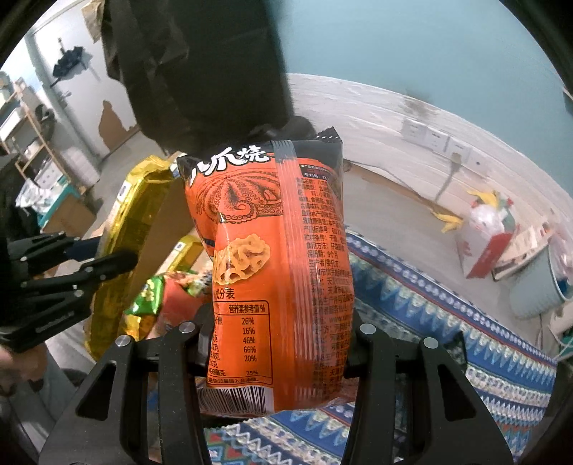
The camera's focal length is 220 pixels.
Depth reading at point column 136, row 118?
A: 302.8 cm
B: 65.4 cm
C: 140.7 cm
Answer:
B
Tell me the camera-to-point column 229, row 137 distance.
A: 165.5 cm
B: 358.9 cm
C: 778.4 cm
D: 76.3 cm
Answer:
D
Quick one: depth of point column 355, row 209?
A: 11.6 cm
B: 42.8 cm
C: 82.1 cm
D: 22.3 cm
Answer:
C
